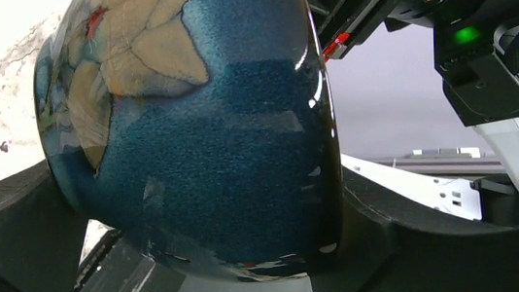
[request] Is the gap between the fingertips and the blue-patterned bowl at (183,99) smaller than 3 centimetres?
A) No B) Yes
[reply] A)
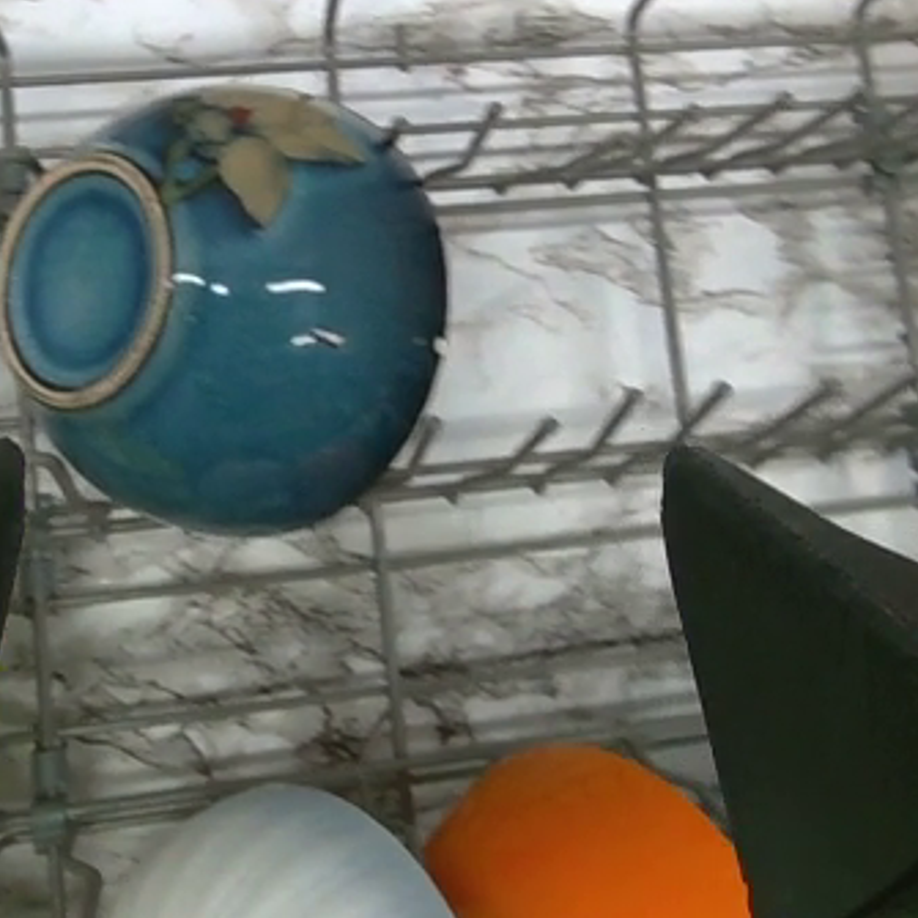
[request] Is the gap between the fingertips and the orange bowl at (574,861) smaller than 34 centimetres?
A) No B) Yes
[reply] B)
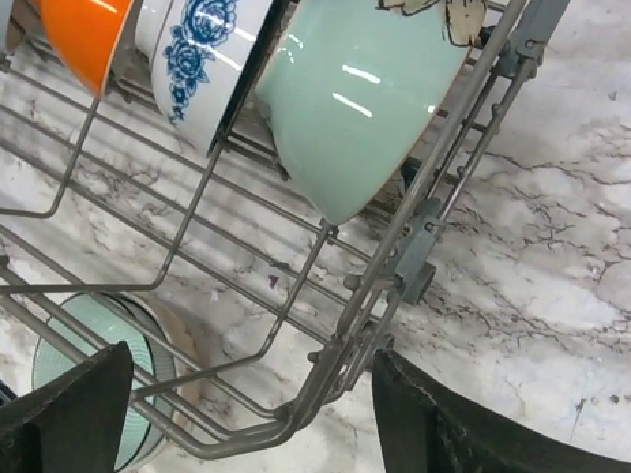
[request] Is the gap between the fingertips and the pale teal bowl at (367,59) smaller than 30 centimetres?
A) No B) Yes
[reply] B)
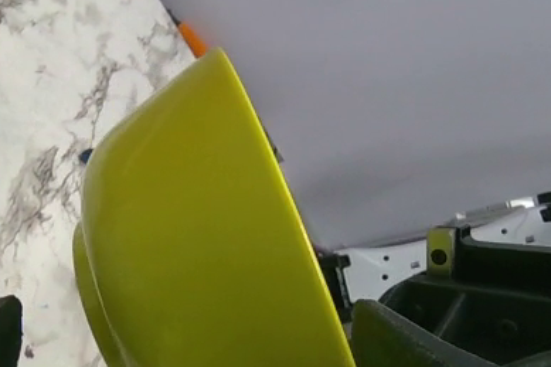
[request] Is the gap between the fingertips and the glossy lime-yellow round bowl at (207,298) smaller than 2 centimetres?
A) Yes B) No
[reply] B)
